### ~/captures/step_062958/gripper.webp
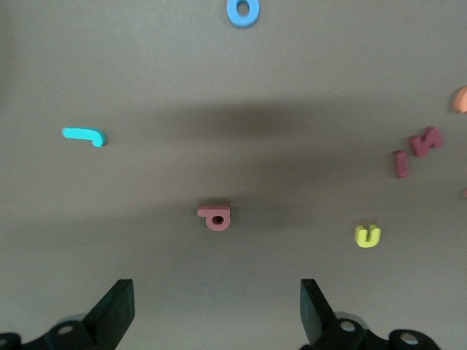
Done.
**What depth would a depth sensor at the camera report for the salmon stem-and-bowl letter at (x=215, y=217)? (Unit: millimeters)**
287

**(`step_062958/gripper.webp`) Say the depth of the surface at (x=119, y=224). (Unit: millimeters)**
283

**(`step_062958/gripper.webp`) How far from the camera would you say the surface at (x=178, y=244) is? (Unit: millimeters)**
295

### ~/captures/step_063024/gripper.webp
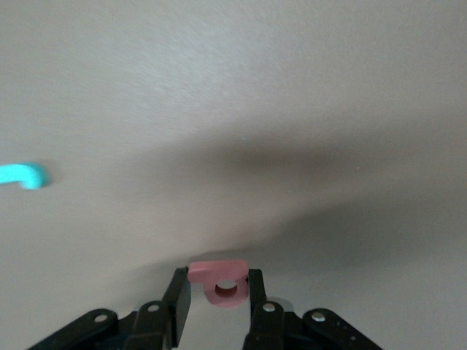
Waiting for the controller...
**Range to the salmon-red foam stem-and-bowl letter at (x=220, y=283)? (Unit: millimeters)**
170

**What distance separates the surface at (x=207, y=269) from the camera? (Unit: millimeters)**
155

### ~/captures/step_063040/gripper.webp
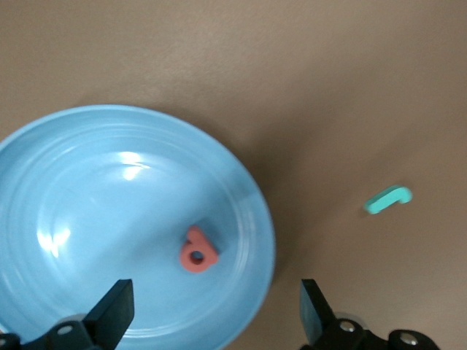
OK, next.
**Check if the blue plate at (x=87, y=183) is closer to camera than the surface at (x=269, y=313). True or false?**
True

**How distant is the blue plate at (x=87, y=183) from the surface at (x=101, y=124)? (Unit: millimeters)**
44

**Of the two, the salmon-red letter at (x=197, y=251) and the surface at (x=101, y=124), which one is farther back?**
salmon-red letter at (x=197, y=251)

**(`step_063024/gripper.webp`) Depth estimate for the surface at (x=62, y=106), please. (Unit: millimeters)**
152

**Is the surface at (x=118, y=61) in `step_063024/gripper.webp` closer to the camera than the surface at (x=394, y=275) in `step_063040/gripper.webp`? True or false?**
True

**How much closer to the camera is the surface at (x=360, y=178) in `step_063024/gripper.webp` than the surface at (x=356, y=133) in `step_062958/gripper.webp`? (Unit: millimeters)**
102

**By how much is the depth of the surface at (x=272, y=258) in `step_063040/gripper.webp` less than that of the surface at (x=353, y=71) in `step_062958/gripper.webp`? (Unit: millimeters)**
53

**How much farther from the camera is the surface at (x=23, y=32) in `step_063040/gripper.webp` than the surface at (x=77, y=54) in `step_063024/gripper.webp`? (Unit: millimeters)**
24

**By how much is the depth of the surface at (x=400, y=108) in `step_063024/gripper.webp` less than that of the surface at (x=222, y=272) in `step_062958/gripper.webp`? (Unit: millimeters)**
159

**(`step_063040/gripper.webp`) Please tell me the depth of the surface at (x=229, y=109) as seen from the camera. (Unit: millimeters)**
192

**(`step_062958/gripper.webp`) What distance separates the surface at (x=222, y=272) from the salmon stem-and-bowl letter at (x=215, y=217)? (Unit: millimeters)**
69

